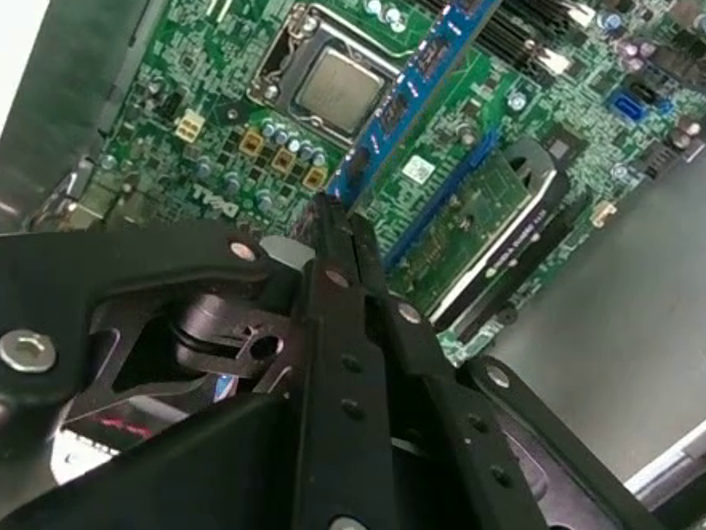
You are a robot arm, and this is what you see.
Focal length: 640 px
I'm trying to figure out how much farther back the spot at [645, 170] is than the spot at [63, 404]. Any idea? 10.2 inches
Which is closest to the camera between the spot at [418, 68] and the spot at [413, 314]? The spot at [413, 314]
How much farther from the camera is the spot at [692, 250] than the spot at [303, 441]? 8.6 inches
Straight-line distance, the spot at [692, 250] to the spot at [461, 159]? 4.4 inches
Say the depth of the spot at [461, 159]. 12.8 inches
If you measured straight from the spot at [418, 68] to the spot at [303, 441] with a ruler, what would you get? 5.1 inches
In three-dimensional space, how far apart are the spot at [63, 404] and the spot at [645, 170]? 12.6 inches
